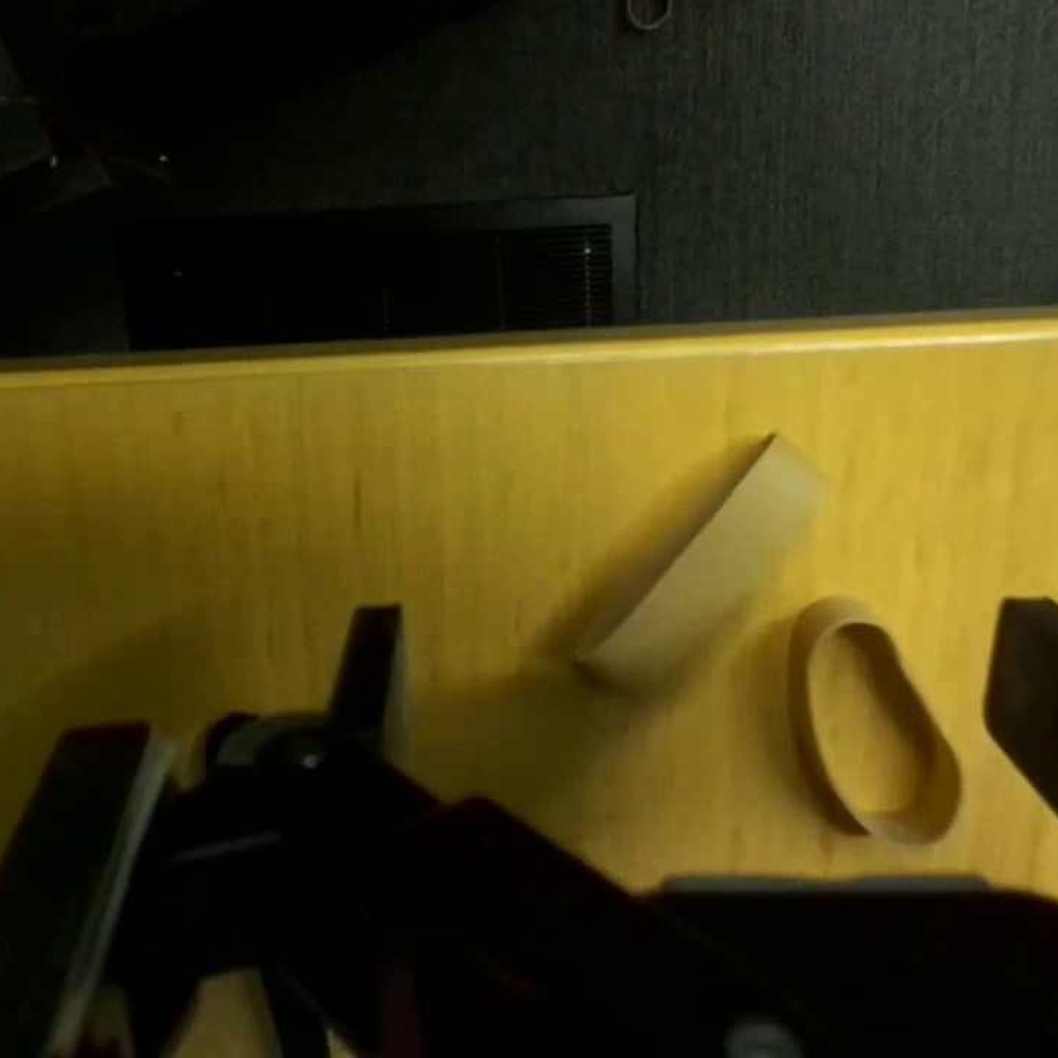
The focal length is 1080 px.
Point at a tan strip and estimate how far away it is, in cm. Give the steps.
Pixel: (919, 820)
Edges: (801, 761), (921, 696)
Span in pixels = sqrt((921 - 801)**2 + (761 - 696)**2) = 136 px
Real span ~ 2.7 cm
Distance = focal length * real span / span in pixels = 1080 * 2.7 / 136 = 21.4 cm
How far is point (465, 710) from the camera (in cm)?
21.8
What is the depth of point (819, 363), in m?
0.201
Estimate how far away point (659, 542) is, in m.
0.210
